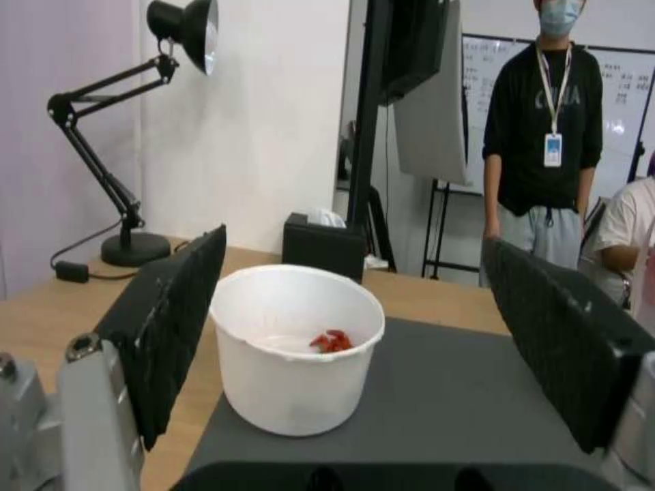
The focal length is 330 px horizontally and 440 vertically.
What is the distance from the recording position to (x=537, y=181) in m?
1.608

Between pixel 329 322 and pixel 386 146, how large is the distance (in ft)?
7.888

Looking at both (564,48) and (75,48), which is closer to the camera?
(75,48)

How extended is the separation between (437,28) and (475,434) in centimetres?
68.6

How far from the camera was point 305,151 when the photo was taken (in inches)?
35.09

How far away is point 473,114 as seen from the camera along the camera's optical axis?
264.5 cm

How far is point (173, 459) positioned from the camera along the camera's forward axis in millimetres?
356

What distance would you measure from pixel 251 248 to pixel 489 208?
4.159ft

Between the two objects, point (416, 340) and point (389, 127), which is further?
point (389, 127)

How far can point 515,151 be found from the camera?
1642 mm

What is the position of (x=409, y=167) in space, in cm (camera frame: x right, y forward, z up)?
(51.4, 206.5, 35.8)

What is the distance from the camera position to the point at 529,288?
0.101 m

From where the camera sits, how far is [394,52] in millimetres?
926

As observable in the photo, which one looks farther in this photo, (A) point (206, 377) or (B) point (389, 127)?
(B) point (389, 127)

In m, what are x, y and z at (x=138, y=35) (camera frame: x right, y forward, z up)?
(-0.488, 0.847, 0.402)

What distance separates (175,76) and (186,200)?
25.0 centimetres

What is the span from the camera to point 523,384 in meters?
0.519
